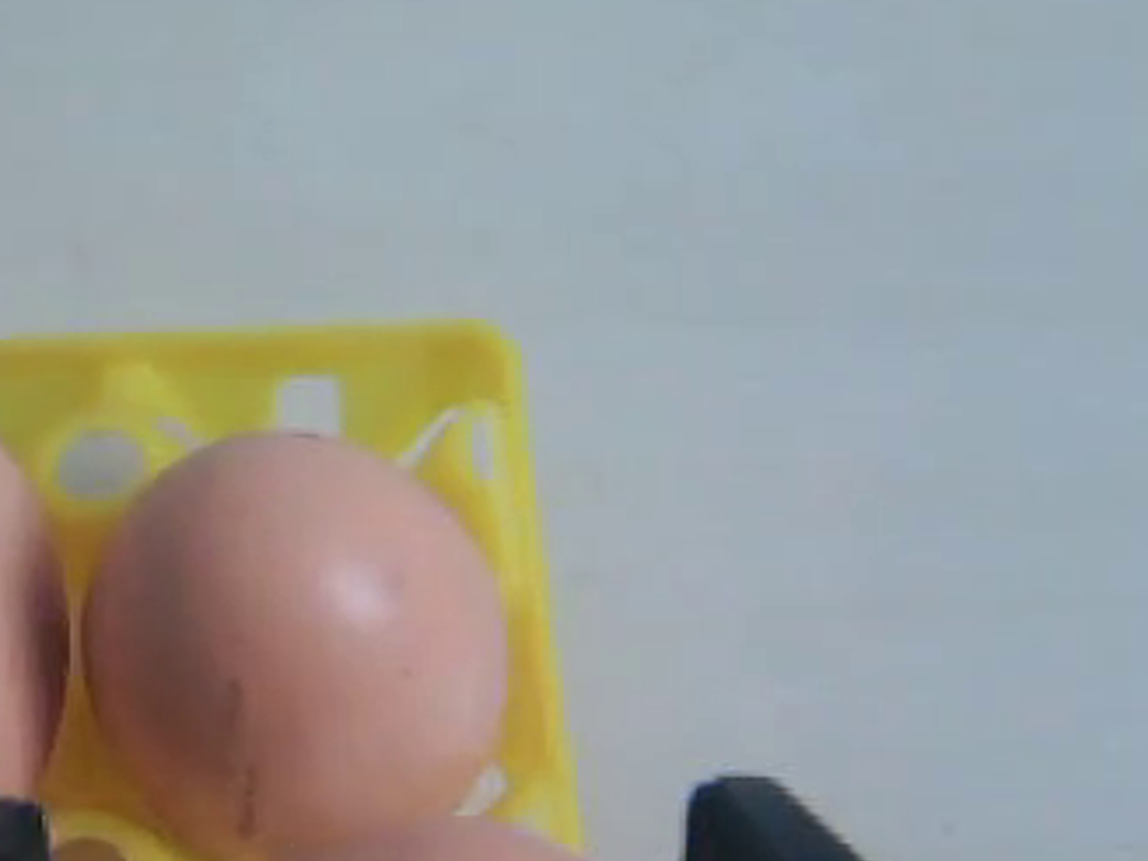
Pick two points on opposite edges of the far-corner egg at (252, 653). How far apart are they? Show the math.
Real size ≈ 4.1 cm
Opposite edges: (92, 702), (494, 580)
Apparent size = √((494 - 92)² + (702 - 580)²) = 420 px
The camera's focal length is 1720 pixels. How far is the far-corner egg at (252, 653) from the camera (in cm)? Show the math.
Distance from the camera = focal length × real size / apparent size = 1720 × 4.1 / 420 = 16.8 cm
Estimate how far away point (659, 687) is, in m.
0.23
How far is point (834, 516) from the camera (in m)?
0.24
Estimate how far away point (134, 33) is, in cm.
29.3
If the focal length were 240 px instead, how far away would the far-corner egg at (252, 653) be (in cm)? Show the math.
Distance from the camera = focal length × real size / apparent size = 240 × 4.1 / 420 = 2.3 cm
